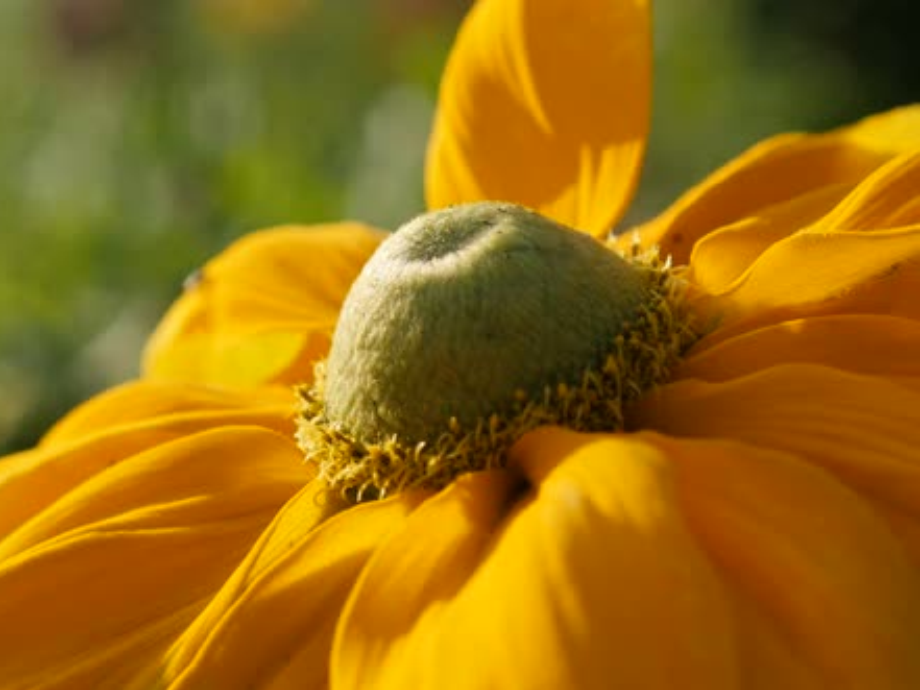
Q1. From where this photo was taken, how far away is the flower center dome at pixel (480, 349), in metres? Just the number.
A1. 0.126

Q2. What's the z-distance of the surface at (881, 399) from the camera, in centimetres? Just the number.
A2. 11.7

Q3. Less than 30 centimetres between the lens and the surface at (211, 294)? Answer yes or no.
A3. Yes.

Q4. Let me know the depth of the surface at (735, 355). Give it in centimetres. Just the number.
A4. 12.6

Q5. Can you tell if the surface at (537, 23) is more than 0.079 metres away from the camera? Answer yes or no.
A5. Yes.

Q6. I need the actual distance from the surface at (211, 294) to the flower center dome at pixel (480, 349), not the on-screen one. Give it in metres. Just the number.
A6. 0.043

